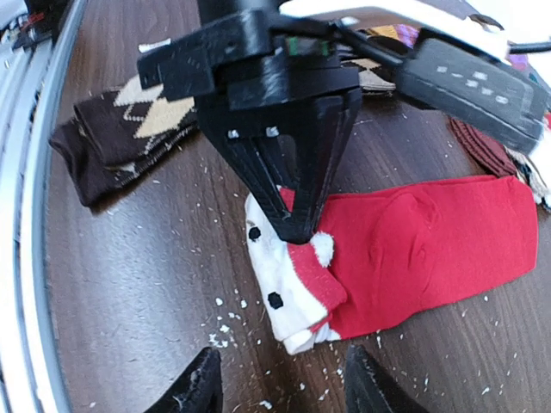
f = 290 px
Say which is nearer to the lens: the cuff at pixel x=288, y=287 or the red sock at pixel x=430, y=241.
the cuff
If you measured straight from the red sock at pixel x=430, y=241 to the cuff at pixel x=288, y=287 with a ruler, what would you get?
approx. 100 millimetres
Taking 300 millimetres as the threshold, is the surface at x=306, y=393 beyond it from the camera?
no
Measure the straight-line distance from the surface at x=510, y=205 to the surface at x=343, y=111.
approx. 177 millimetres
Which one's further back, the surface at x=218, y=345 or the surface at x=466, y=292?
the surface at x=466, y=292
